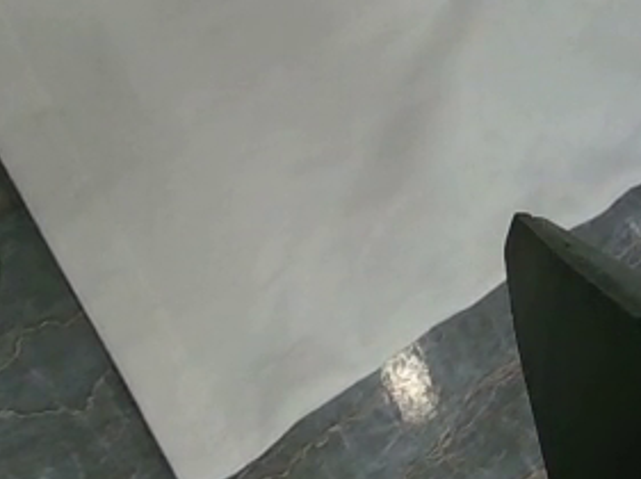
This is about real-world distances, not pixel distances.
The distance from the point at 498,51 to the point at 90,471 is 186 millimetres.
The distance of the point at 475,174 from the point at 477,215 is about 14 millimetres.
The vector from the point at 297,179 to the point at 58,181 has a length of 74 millimetres.
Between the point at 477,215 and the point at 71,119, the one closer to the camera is the point at 71,119.
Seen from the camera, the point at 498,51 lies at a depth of 295 millimetres.
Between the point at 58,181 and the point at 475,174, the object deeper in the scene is the point at 475,174.
